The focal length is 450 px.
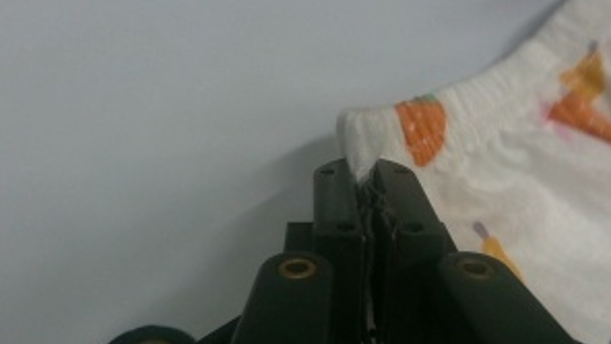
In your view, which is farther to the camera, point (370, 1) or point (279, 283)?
point (370, 1)

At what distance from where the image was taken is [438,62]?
15.3 centimetres

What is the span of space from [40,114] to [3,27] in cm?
4.0

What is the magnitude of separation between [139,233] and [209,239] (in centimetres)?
1.8

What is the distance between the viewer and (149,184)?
12.4 centimetres

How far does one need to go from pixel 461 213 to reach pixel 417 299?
0.040 metres

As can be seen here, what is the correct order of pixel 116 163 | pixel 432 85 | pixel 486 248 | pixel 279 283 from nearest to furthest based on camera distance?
pixel 279 283, pixel 486 248, pixel 116 163, pixel 432 85

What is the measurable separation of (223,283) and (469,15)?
0.429ft

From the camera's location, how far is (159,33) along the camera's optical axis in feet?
0.500

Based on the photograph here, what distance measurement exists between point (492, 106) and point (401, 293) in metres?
0.076

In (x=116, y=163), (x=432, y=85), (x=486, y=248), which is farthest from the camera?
(x=432, y=85)

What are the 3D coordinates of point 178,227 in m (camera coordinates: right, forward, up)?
(-0.033, 0.118, -0.015)

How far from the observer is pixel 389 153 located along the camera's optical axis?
0.113 m

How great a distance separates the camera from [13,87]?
0.452 feet

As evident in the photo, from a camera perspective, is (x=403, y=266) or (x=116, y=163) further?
(x=116, y=163)

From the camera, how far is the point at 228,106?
139 millimetres

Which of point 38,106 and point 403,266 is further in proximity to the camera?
point 38,106

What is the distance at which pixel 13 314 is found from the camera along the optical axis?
0.345 feet

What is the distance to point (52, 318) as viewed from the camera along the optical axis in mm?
105

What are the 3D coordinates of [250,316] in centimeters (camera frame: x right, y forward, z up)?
(-0.7, 6.1, -2.0)

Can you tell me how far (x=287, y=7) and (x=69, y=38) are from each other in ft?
0.242

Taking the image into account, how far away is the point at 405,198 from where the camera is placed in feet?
0.289

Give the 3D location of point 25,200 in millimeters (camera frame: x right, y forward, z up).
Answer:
(-74, 120, -8)
